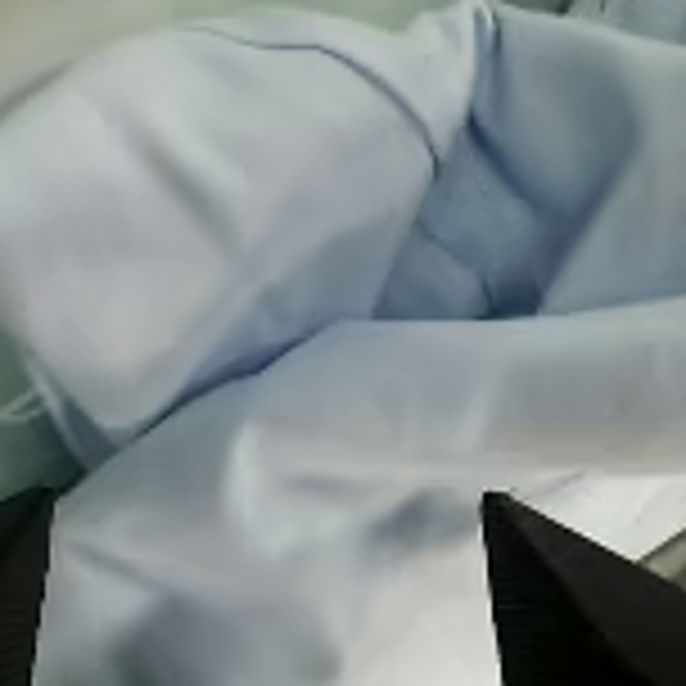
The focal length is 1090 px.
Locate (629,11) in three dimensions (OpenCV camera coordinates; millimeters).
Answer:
(67, -78, 259)

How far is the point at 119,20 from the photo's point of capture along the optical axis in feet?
0.55

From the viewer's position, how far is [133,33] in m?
0.17

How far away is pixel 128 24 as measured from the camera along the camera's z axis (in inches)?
6.60

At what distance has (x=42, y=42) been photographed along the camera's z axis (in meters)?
0.16

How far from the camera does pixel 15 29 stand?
0.15m

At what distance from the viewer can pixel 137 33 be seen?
6.60 inches

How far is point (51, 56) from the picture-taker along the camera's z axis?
161 mm

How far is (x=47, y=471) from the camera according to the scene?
0.21 m

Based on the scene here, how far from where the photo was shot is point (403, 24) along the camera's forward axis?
0.699 feet
